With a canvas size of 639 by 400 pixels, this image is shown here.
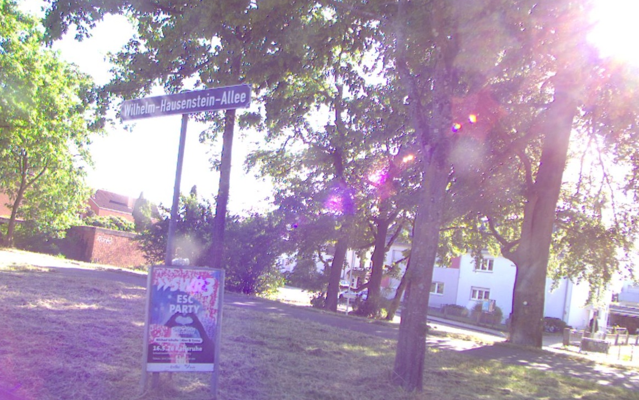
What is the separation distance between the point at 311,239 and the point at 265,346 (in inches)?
600

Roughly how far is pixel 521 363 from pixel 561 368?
3.25 ft

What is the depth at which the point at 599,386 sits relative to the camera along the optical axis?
10.2m

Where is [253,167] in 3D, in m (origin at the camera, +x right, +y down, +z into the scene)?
(-3.04, -1.40, 24.43)

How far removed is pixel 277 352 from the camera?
766cm

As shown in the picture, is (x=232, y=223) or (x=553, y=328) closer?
(x=232, y=223)

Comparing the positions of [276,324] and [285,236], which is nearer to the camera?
[276,324]

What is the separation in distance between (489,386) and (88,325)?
19.1 feet

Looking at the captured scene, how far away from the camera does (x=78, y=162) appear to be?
27.7 m

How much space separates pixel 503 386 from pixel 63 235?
27.8 meters

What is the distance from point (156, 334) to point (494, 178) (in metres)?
13.6

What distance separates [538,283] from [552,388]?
7.26m

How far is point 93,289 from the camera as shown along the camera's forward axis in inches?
498

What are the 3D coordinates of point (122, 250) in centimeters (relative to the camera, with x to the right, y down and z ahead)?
(-1251, 302, 3281)

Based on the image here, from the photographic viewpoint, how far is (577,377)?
35.6 ft

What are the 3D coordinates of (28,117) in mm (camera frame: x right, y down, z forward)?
(-10559, -2916, 18724)

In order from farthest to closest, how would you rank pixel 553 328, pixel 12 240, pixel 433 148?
pixel 553 328 → pixel 12 240 → pixel 433 148

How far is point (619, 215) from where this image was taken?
1955 cm

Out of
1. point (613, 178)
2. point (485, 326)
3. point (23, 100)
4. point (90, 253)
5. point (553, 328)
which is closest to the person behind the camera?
point (613, 178)

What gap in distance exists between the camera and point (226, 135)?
11.5 m

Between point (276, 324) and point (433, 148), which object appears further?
point (276, 324)

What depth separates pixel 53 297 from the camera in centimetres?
999

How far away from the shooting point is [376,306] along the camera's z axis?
24.7 metres
